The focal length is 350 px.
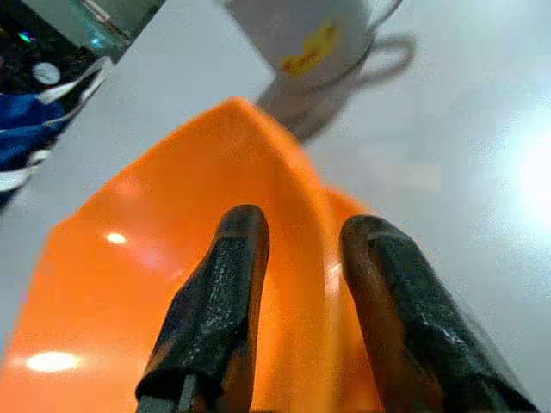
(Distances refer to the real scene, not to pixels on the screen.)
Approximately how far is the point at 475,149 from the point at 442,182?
1.8cm

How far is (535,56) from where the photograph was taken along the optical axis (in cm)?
14.3

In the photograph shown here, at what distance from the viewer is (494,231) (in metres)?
0.12

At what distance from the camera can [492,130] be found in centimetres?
13.7

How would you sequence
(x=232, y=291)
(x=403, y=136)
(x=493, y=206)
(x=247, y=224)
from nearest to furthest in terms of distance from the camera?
(x=232, y=291) → (x=247, y=224) → (x=493, y=206) → (x=403, y=136)

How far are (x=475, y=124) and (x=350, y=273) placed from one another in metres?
0.10

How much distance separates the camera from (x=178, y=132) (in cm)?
18.4

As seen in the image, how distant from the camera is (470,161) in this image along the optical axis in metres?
0.14

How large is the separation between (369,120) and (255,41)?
82 mm

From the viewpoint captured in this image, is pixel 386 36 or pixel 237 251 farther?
pixel 386 36

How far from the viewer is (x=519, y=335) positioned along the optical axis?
97mm

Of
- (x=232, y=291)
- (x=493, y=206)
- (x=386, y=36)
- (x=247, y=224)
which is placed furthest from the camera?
(x=386, y=36)

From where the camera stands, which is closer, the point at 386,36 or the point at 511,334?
the point at 511,334

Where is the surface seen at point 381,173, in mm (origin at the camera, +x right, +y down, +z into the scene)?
(48, -13, 157)

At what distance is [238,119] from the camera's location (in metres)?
0.16

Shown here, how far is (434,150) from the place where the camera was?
5.80 inches

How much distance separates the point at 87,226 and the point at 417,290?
0.21 m

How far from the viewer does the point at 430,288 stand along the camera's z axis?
0.07 metres

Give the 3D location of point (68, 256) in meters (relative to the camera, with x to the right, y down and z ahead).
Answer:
(-0.125, 0.033, 0.211)

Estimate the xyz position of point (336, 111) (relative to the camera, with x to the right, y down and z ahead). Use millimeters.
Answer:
(35, -52, 199)

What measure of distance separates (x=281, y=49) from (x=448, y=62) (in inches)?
3.52

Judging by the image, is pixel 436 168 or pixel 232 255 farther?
pixel 436 168
